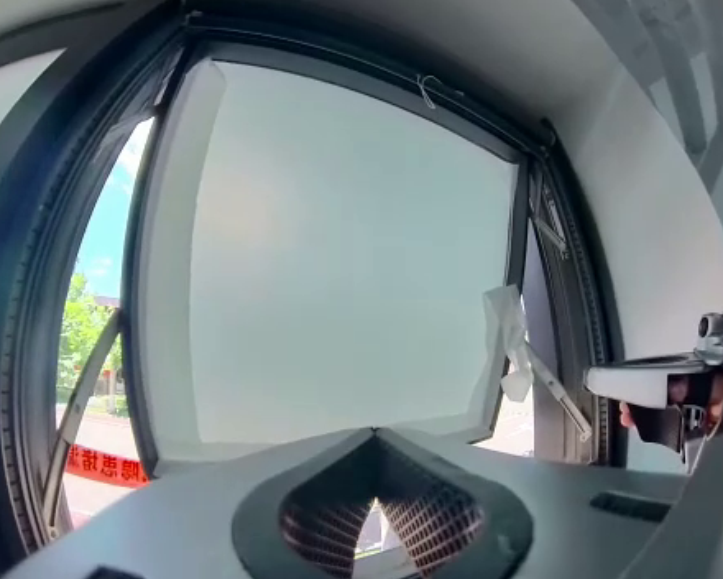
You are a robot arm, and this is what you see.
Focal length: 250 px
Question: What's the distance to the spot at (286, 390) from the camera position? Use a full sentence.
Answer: The camera is separated from the spot at (286, 390) by 41.9 centimetres.

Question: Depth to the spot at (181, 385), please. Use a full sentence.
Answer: The spot at (181, 385) lies at roughly 35.7 centimetres from the camera.

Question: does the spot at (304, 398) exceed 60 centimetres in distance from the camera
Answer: no

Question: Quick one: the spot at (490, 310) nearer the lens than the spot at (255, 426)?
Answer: no

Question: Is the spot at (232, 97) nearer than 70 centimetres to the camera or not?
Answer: yes

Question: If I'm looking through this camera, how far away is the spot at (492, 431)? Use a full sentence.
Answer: In this image, the depth of the spot at (492, 431) is roughly 55.6 centimetres.

